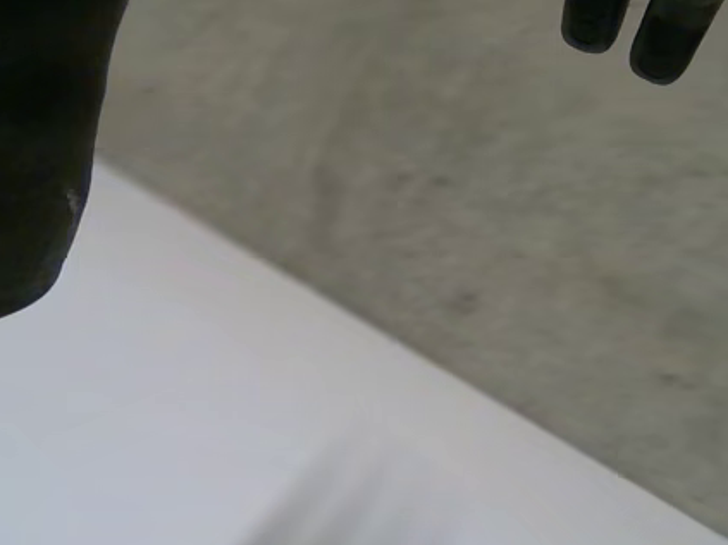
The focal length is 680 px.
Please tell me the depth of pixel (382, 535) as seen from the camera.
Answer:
0.437 metres.
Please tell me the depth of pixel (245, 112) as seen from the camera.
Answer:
0.718 metres.
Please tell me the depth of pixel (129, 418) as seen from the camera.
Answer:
0.431 metres.
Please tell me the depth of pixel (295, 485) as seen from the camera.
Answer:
0.443 metres.
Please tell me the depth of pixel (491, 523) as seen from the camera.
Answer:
0.495 metres.
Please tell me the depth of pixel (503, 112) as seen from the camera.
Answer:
0.629 metres.
